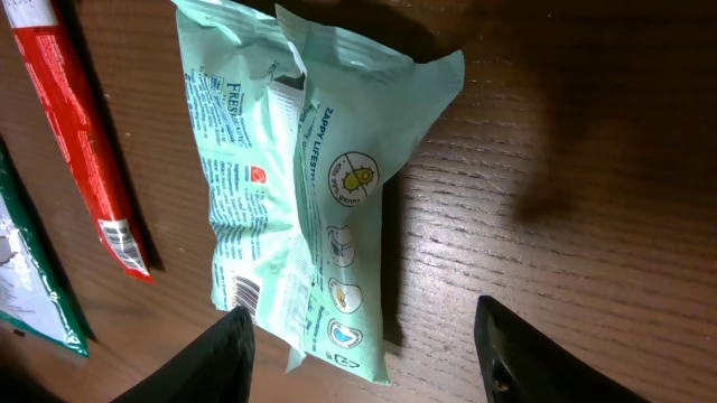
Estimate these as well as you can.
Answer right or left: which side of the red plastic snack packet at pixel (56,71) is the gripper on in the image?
Right
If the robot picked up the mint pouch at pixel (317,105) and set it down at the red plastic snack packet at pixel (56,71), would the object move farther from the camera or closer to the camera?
Farther
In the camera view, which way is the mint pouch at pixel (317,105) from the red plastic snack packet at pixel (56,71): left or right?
Right
